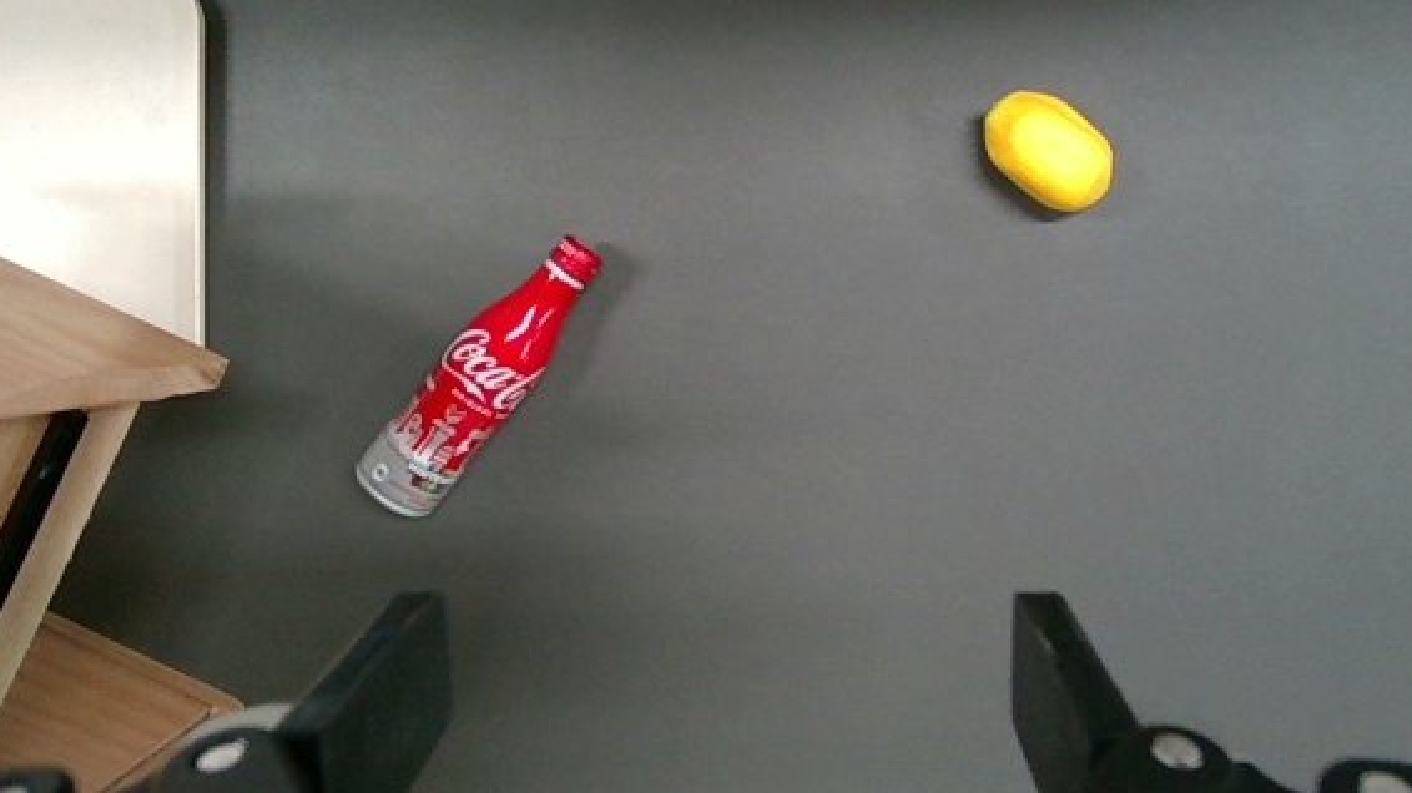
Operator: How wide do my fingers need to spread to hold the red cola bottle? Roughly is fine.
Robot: ~2 inches
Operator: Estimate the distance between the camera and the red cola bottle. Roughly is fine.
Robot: ~22 inches
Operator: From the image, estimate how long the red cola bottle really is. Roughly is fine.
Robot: ~8 inches
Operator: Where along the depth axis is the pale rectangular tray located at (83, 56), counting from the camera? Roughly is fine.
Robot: ~24 inches
